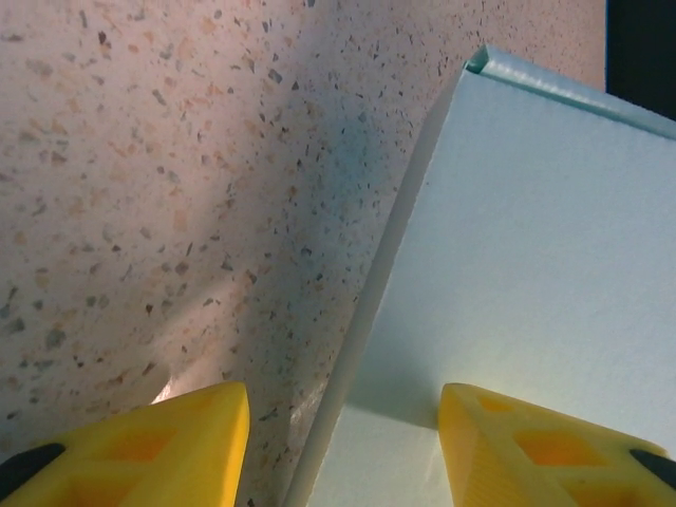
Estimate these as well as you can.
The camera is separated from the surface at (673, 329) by 9.8 centimetres.
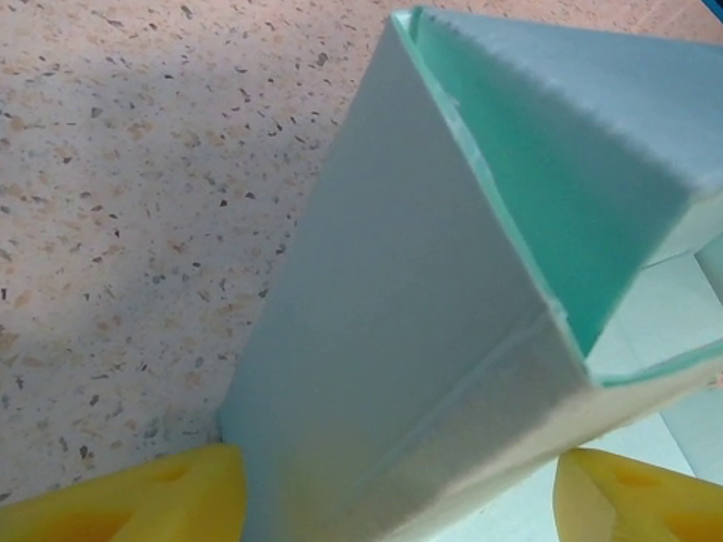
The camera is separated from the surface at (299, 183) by 17.5 centimetres.
